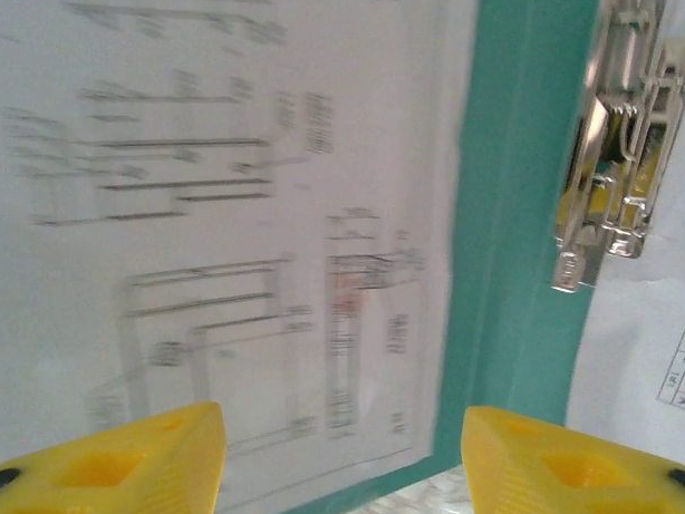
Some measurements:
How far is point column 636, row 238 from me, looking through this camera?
0.156 m from the camera.
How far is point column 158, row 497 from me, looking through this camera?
0.063 m from the camera.
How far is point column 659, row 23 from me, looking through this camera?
0.130 m from the camera.
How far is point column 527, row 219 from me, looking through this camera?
0.171 m from the camera.
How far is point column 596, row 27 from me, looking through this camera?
0.139 m from the camera.
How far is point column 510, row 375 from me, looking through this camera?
0.208 m from the camera.
